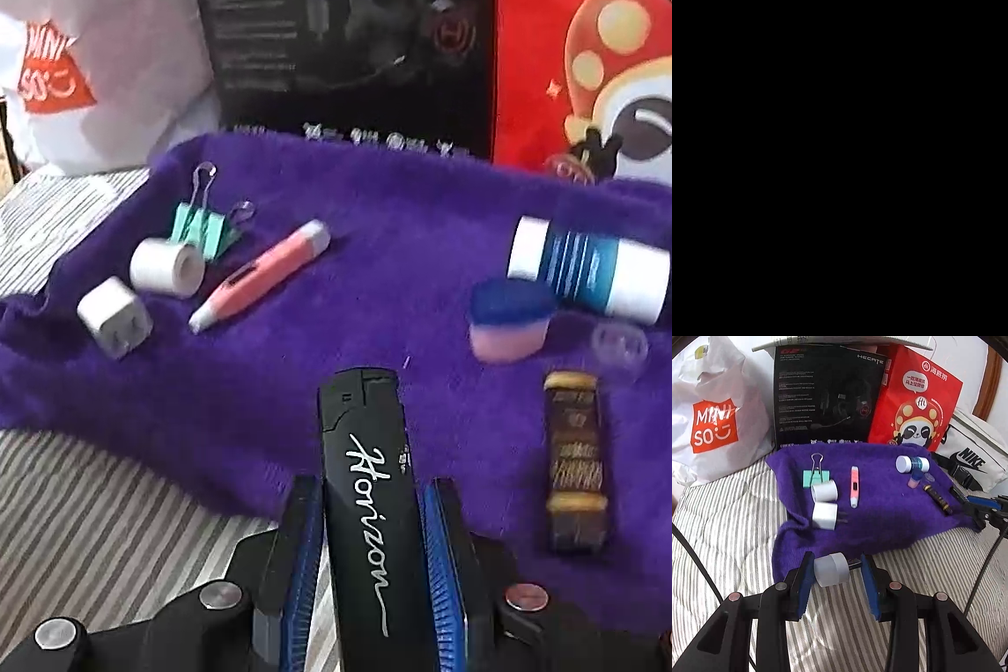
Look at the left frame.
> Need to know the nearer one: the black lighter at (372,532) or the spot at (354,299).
The black lighter at (372,532).
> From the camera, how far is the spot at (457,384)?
22.5cm.
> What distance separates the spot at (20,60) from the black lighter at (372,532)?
44.0cm.
